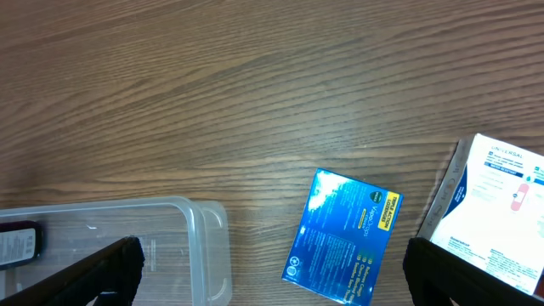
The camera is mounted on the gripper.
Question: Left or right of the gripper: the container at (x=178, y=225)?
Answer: Left.

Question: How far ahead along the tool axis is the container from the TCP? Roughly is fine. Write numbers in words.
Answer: Eighteen centimetres.

